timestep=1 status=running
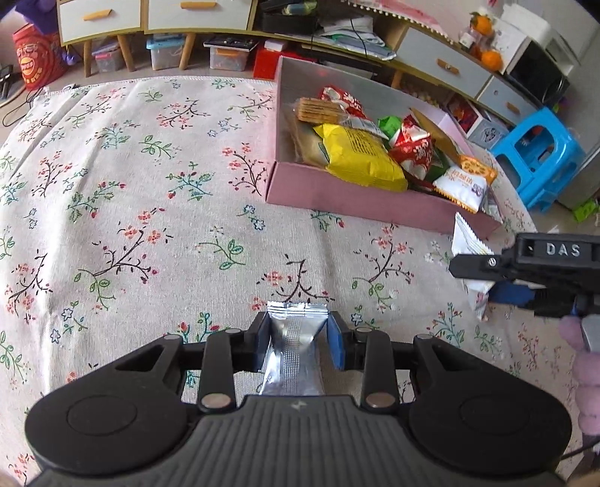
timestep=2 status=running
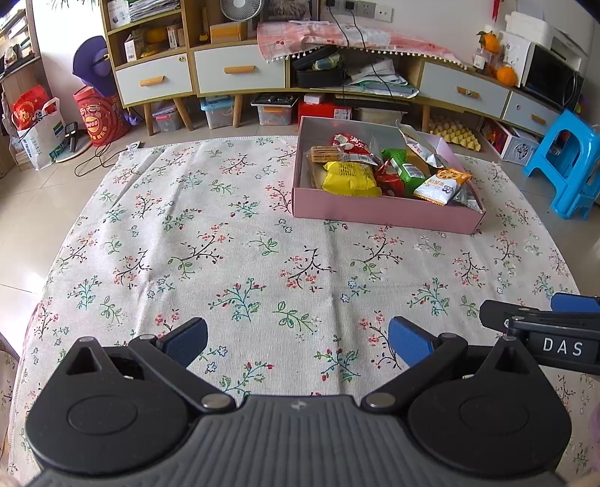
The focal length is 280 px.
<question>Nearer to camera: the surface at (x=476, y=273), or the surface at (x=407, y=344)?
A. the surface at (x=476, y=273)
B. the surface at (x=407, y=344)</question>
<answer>B. the surface at (x=407, y=344)</answer>
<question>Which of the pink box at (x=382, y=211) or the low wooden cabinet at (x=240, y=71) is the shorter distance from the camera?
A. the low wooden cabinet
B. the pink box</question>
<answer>B. the pink box</answer>
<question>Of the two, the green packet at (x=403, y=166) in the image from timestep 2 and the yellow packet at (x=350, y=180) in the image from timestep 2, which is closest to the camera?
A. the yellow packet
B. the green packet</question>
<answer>A. the yellow packet</answer>
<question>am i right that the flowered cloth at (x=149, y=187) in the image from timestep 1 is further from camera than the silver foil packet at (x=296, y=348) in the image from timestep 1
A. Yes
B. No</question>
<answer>A. Yes</answer>
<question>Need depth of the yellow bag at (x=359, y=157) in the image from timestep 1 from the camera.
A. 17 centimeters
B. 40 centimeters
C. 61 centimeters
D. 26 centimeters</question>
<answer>A. 17 centimeters</answer>
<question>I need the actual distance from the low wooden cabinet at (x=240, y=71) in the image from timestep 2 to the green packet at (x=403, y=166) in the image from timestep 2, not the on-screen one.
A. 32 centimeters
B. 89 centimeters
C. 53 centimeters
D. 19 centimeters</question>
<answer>B. 89 centimeters</answer>
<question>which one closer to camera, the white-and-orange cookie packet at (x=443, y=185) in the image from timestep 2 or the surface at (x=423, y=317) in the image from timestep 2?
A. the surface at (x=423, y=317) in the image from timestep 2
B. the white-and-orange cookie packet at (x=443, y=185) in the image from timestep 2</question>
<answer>A. the surface at (x=423, y=317) in the image from timestep 2</answer>
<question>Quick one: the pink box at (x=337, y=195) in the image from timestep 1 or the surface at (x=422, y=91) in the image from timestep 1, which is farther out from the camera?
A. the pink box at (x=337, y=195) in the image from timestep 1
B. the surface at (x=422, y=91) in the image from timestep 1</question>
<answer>B. the surface at (x=422, y=91) in the image from timestep 1</answer>
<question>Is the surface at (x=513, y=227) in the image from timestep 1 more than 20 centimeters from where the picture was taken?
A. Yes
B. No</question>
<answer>A. Yes</answer>
